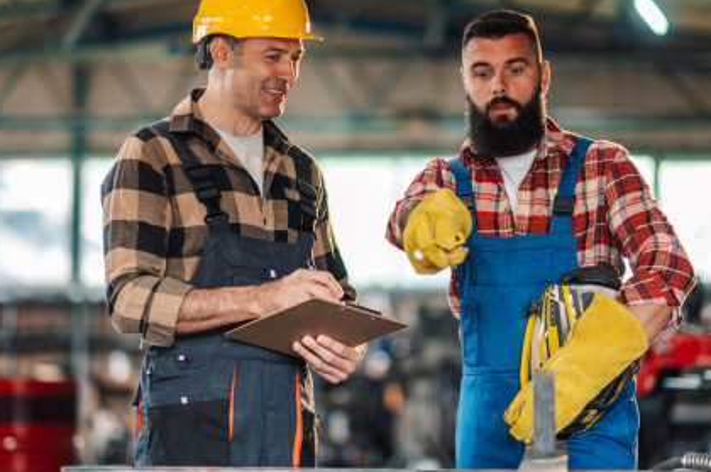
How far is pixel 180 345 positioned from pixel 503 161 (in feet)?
3.54

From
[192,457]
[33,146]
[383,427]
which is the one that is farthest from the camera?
[33,146]

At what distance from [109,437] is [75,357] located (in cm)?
366

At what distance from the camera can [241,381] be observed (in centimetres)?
303

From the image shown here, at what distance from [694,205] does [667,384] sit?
1156cm

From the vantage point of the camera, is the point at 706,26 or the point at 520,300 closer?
the point at 520,300

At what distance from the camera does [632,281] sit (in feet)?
10.4

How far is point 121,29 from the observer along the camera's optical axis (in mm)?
19255

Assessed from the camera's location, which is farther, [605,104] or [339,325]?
[605,104]

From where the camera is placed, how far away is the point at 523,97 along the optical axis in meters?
3.44

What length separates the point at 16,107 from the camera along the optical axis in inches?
767

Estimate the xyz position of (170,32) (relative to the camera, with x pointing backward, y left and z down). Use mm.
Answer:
(-19138, 2851, -3124)

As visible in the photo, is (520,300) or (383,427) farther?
(383,427)

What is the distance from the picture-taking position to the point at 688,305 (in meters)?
7.62

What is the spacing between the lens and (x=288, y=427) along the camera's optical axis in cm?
307

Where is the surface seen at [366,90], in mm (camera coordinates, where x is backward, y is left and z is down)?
(-18889, -167, -2205)

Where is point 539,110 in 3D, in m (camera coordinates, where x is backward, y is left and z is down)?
(-3.46, -0.51, -0.35)

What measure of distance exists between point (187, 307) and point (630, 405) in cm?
122

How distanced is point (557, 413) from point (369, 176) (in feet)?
52.4

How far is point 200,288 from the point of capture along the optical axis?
9.99 feet

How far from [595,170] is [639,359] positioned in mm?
588

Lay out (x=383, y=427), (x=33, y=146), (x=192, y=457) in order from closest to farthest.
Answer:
(x=192, y=457) → (x=383, y=427) → (x=33, y=146)

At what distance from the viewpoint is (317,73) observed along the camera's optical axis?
19.0m
